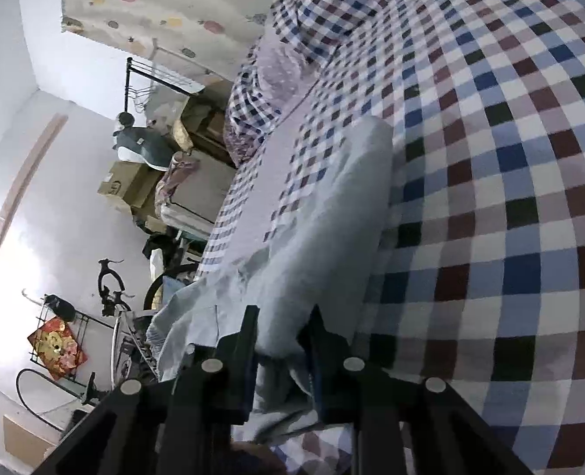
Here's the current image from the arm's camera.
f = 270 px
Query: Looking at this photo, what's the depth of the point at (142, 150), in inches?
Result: 58.4 inches
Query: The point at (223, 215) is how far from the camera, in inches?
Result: 39.0 inches
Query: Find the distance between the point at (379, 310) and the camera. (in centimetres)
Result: 20.0 centimetres
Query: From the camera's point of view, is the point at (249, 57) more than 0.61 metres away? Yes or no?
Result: yes
